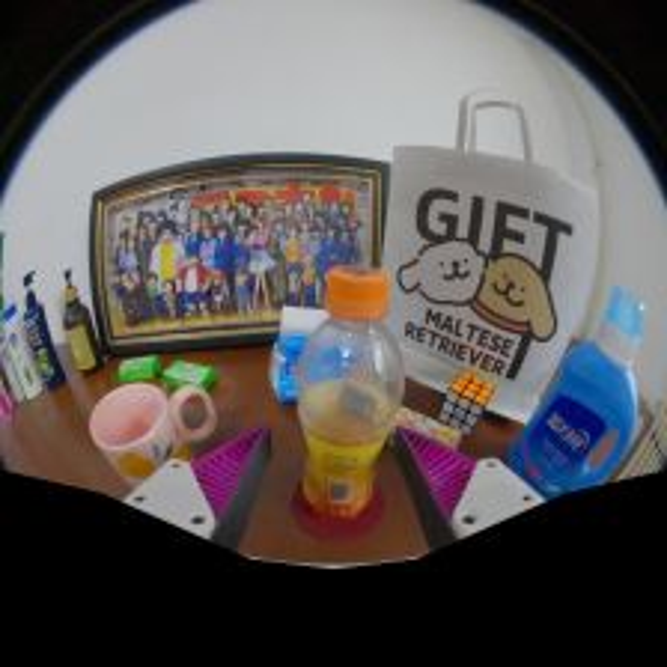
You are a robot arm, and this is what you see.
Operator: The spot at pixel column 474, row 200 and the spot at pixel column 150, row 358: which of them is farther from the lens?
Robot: That's the spot at pixel column 150, row 358.
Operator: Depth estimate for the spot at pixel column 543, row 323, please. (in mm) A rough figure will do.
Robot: It's about 243 millimeters away.
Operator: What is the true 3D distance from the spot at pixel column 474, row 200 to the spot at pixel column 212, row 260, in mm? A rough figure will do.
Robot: About 418 millimeters, straight-line.
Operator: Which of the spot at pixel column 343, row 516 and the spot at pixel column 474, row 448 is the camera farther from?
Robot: The spot at pixel column 474, row 448, I'd say.
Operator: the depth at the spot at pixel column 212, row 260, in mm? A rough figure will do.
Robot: The depth is 410 millimeters.
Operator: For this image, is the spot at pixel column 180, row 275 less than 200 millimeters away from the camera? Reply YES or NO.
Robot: NO.
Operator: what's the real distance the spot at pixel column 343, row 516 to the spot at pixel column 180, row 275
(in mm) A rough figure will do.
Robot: Around 444 millimeters.
